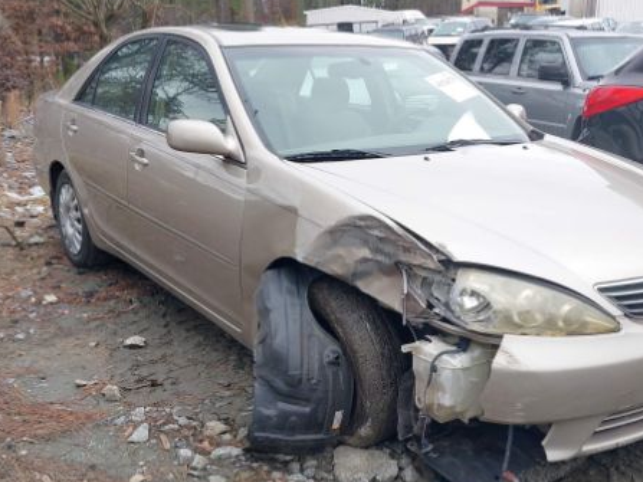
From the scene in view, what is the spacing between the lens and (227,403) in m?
3.41

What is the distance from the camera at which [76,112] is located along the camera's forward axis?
16.0 ft

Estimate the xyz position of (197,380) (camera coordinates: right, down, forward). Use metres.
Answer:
(-0.59, 0.67, 3.64)

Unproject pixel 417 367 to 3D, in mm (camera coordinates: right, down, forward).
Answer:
(314, 412, 2451)

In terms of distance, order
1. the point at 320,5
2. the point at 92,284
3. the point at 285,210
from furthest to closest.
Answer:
the point at 320,5, the point at 92,284, the point at 285,210

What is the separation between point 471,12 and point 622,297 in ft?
203

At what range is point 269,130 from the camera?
130 inches

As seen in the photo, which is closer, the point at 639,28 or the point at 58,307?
the point at 58,307

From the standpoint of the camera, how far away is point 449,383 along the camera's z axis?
2.38 meters

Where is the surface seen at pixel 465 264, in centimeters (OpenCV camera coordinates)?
(46, 7, 242)

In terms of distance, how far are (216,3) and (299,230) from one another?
25172mm

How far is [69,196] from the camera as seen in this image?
201 inches

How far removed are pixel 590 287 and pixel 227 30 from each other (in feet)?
8.17

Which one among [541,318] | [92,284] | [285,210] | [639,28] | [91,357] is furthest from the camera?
[639,28]

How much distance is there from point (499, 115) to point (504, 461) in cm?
206

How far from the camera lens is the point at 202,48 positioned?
383 centimetres

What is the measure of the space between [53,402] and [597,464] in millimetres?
2357

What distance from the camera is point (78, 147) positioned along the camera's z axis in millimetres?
4788

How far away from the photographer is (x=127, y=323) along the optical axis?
4.39 m

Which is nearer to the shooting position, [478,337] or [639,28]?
[478,337]

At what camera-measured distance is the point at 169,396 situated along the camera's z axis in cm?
350

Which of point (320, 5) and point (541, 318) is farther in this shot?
point (320, 5)

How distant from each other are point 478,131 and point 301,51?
96 cm
